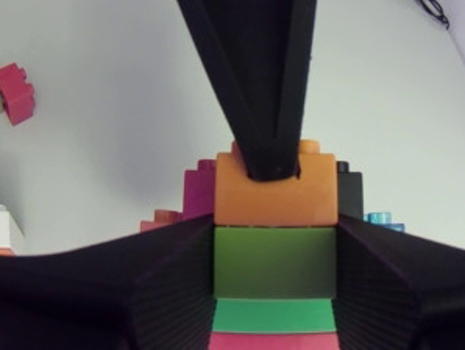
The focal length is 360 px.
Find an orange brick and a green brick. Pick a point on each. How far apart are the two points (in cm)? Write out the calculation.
Orange brick: pixel (291, 203), depth ≈ 9.1 cm
Green brick: pixel (273, 261), depth ≈ 8.8 cm
Offset across the image ≈ 1.6 cm
Depth offset = 9.1 − 8.8 = 0.3 cm
Straight-line distance = √(offset across the image² + depth offset²) = √(1.6² + 0.3²) = 1.6 cm
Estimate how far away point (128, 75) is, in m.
0.287
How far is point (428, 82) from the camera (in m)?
0.590
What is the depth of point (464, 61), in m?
0.787
